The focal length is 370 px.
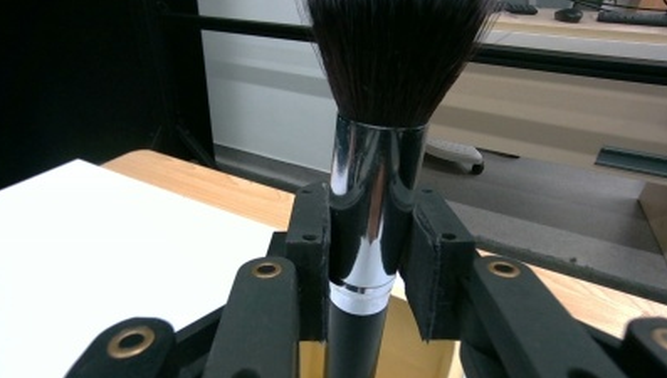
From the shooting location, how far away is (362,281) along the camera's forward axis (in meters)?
0.091

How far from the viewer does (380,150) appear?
0.075m

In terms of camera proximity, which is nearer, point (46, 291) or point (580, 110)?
point (46, 291)

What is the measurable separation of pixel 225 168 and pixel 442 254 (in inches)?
69.80

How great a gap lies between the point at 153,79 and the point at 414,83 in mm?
1566

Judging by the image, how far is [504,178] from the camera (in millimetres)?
1793

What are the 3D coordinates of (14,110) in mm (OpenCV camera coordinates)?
(-996, -247, 1131)

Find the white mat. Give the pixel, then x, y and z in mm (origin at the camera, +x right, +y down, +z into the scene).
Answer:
(86, 232), at (-259, 46, 380)

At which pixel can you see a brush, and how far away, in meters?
(373, 197), 0.080 meters

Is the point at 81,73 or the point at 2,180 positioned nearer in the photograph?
the point at 2,180

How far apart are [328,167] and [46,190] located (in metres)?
1.231

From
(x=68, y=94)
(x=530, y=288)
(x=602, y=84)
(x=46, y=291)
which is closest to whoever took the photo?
(x=530, y=288)

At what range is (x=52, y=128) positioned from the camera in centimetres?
123.8

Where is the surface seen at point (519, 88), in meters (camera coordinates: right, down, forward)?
(0.599, -0.324, 1.167)

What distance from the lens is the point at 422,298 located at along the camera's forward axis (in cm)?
8.2

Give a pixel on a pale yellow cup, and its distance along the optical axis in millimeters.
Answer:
[415, 367], 185 millimeters

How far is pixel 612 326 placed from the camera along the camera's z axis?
31.4 cm

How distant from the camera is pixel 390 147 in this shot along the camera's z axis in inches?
2.93

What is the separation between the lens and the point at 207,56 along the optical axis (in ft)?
5.405

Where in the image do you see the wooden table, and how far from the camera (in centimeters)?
(197, 185), 50.4 centimeters

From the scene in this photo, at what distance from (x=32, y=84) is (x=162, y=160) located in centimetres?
95.0
